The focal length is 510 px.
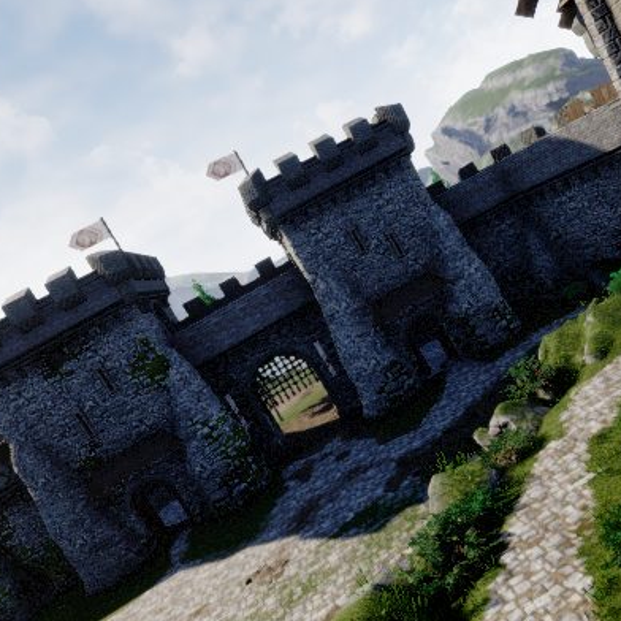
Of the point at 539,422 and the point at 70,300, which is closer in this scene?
the point at 539,422

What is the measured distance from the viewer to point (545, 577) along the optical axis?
391 inches

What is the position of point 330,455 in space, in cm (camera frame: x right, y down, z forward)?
(140, 883, 3152)

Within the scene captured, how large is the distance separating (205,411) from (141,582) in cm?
957

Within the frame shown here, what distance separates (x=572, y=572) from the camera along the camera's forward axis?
9.64 meters

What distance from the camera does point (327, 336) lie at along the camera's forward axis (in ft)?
120

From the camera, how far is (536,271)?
1365 inches

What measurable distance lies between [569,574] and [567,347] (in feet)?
42.2

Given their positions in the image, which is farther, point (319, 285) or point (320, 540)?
point (319, 285)

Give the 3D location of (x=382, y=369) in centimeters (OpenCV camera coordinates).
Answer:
(481, 380, 3258)

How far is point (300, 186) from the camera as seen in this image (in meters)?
31.8

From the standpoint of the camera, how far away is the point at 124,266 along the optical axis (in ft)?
105

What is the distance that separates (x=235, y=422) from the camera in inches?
1328

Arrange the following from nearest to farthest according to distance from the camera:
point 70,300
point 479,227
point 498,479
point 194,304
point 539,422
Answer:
point 498,479 < point 539,422 < point 70,300 < point 479,227 < point 194,304

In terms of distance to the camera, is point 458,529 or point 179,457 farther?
point 179,457

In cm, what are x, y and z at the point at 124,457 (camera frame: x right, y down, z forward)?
(-1080, 867, 3250)

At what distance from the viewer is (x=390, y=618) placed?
36.3 ft

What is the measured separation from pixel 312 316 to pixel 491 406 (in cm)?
1525

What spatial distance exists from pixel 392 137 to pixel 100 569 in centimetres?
3150

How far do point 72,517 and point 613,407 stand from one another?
3012cm

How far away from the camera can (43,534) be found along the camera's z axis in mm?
35961

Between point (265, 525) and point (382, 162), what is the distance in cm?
2257

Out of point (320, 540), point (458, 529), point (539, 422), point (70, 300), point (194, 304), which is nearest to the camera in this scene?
point (458, 529)
